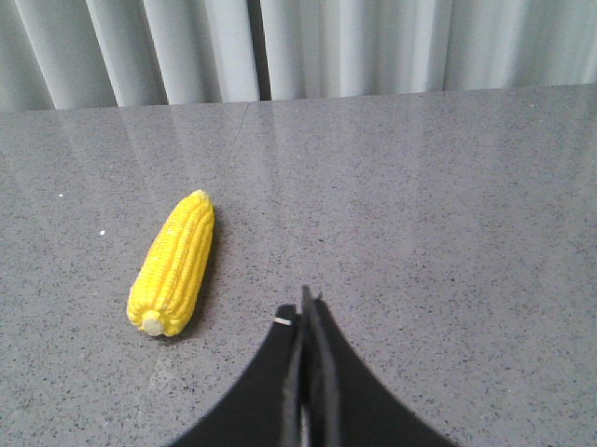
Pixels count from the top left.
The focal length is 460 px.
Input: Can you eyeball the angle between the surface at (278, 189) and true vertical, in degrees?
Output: 90°.
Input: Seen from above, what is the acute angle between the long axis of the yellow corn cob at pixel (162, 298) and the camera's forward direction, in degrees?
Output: 7°.
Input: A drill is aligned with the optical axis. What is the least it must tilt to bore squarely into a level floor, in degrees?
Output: 53°.
